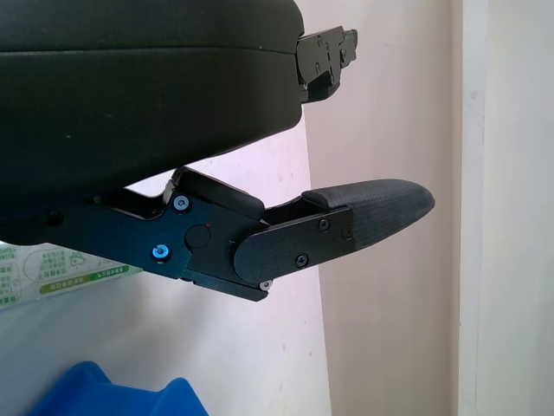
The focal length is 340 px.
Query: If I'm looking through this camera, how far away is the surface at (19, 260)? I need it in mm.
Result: It's about 138 millimetres away.
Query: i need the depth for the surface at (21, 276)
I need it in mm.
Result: Somewhere near 139 millimetres.
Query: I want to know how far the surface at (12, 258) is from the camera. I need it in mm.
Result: The depth is 135 millimetres.
